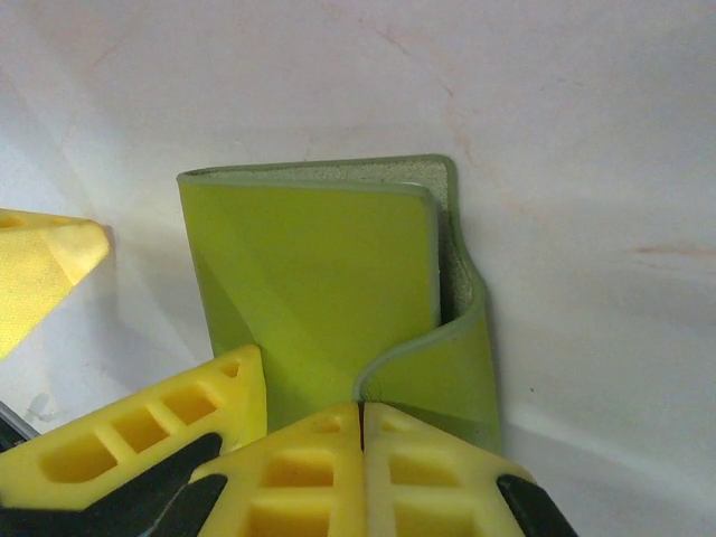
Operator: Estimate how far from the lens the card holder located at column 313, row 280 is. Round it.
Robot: About 0.10 meters
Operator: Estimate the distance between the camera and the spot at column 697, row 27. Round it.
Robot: About 0.06 meters
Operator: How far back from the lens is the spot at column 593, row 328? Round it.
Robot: About 0.08 meters
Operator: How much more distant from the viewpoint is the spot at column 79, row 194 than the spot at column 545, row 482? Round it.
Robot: About 0.08 meters
